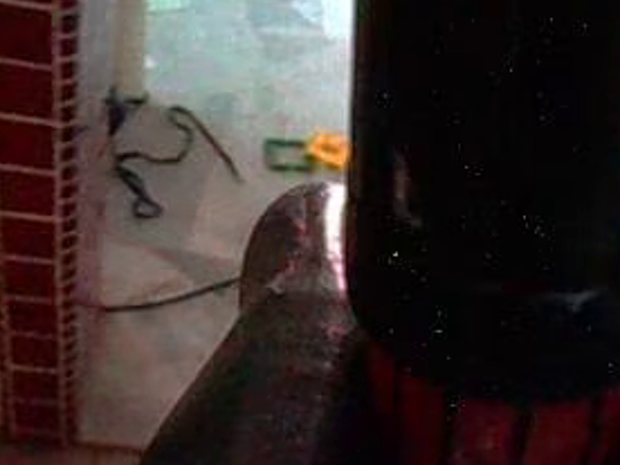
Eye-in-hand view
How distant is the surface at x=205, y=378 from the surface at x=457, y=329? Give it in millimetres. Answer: 20
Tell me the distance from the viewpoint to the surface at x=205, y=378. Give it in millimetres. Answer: 70
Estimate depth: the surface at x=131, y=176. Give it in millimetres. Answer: 1285
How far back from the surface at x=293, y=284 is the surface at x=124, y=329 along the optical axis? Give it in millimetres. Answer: 1024
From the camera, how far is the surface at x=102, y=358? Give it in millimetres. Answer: 1058
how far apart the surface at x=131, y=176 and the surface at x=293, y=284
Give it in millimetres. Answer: 1241
